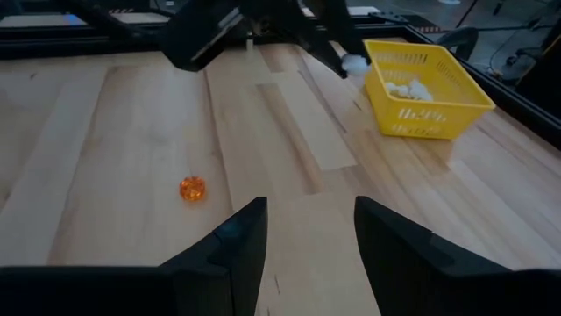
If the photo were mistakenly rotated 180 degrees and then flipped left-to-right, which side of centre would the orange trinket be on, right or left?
left
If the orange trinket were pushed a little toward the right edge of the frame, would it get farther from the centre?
no
